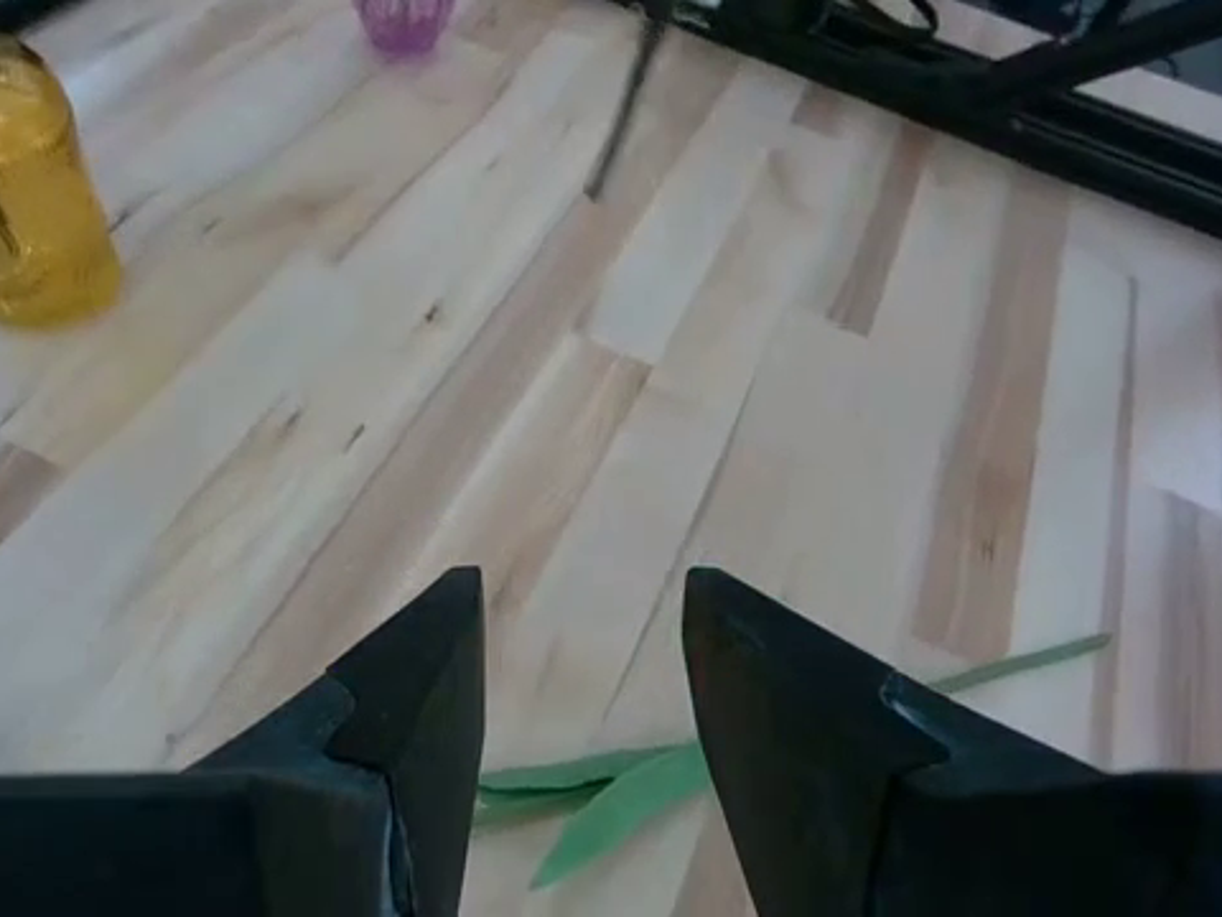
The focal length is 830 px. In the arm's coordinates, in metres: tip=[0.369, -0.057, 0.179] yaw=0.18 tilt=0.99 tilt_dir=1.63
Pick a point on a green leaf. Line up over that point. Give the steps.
Green leaf: pixel (668, 778)
Spot straight below the gripper: (443, 869)
Gap right in the picture ~ 0.073 m
Gap up in the picture ~ 0.028 m
Picture right, in the arm's axes = (cos(yaw), sin(yaw)) = (cos(0.18), sin(0.18)) = (0.984, 0.179)
Picture up, in the arm's axes = (-sin(yaw), cos(yaw)) = (-0.179, 0.984)
Move = gap right * picture right + gap up * picture up = 0.073 * (0.984, 0.179) + 0.028 * (-0.179, 0.984) = (0.067, 0.041) m
Target = tip + move = (0.369, -0.057) + (0.067, 0.041) = (0.436, -0.016) m
Distance to move = sqrt(0.067**2 + 0.041**2) = 0.079 m
Lined up before the move (within 0.02 m)? 0.079 >= 0.02, so no
